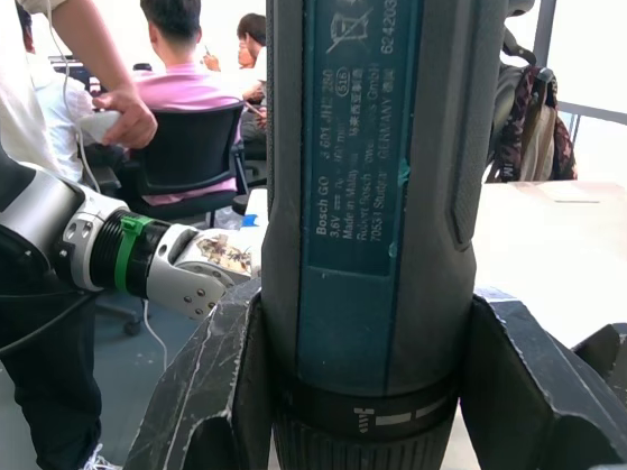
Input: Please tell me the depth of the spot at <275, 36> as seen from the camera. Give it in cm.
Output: Somewhere near 6.2 cm.
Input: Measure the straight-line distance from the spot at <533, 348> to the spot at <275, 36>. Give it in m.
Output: Just about 0.058 m.
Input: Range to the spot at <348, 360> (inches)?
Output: It's roughly 2.8 in from the lens.
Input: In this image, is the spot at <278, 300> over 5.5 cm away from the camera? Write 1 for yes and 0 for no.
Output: 1
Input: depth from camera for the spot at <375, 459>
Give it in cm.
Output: About 7.7 cm.
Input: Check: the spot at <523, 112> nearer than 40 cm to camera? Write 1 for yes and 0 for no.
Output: 0
